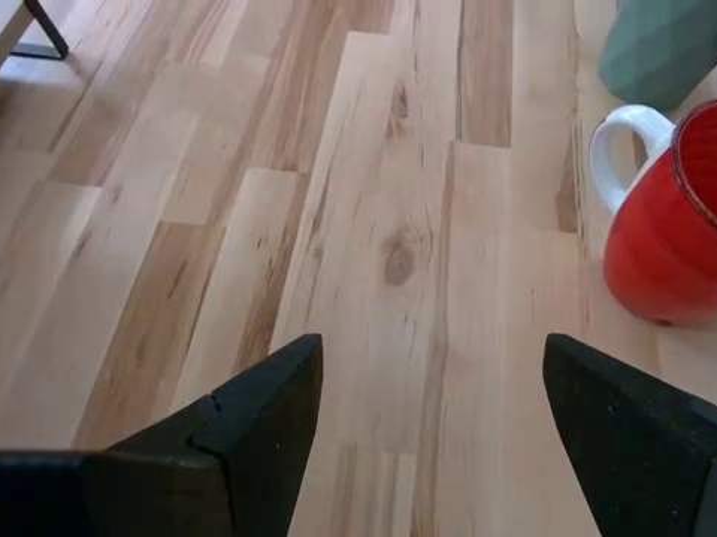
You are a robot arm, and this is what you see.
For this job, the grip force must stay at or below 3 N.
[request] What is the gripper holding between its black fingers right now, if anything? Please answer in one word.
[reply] Nothing
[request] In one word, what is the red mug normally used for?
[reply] Drinking
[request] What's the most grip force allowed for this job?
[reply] 3 N at most
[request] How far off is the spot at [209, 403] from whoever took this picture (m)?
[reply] 0.073 m
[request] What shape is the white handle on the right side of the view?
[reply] The white handle is a curved loop.
